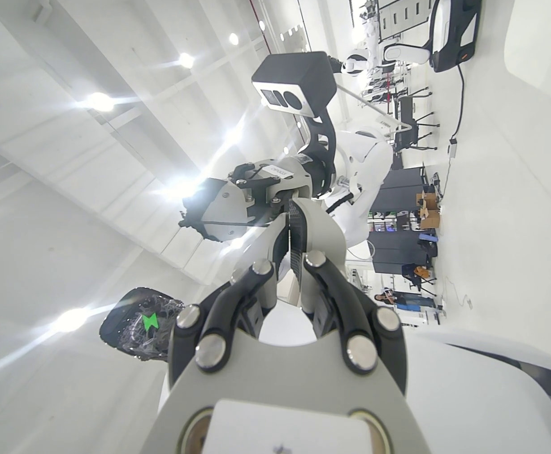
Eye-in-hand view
Question: What depth would a depth sensor at the camera report for the spot at <217, 164>?
Answer: About 5.35 m.

Question: From where the camera is, is the spot at <121, 23> the more distant one compared to the spot at <520, 215>?
Answer: Yes.

Question: What's the range from the camera to the spot at <65, 239>?
Answer: About 3.64 m.

Question: I want to know how far the spot at <142, 29> is from the camera.
Answer: About 4.01 m.

